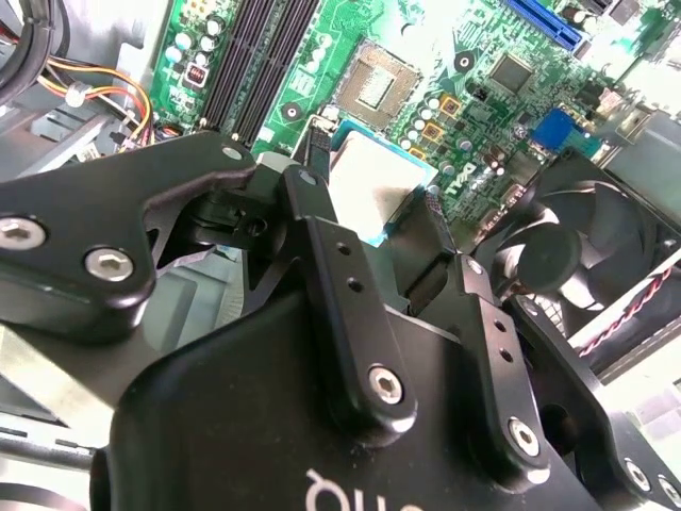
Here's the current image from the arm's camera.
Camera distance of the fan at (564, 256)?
roughly 19.9 cm

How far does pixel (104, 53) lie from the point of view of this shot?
roughly 24.7 cm

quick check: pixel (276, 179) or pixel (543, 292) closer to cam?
pixel (276, 179)

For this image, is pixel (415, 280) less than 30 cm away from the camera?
yes

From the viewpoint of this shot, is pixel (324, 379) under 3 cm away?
no

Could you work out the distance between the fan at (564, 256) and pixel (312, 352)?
roughly 16.8 cm

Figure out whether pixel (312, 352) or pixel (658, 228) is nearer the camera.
pixel (312, 352)

